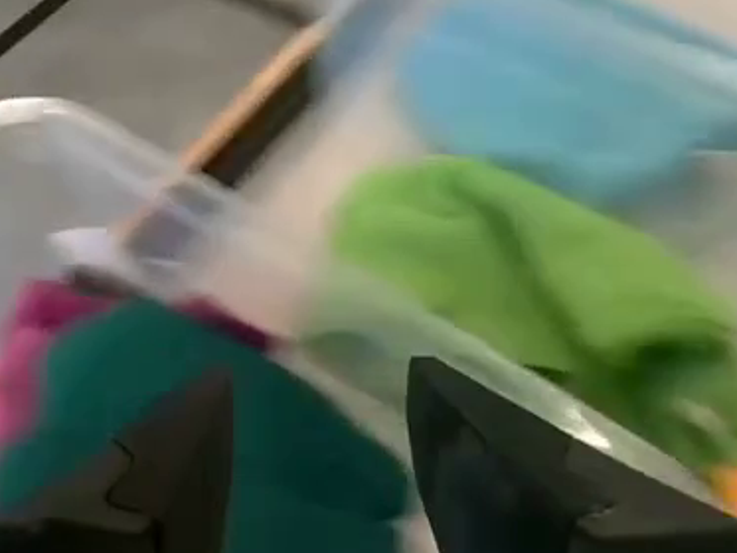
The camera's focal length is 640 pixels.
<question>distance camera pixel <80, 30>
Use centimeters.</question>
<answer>about 165.5 centimeters</answer>
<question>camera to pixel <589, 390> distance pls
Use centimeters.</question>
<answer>about 29.7 centimeters</answer>
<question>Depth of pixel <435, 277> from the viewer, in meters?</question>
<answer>about 0.314 meters</answer>
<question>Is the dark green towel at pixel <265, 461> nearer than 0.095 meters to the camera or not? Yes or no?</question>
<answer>no</answer>
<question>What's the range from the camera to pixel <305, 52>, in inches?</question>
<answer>about 16.1 inches</answer>
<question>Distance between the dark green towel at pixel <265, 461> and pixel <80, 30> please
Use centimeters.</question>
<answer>about 183.2 centimeters</answer>
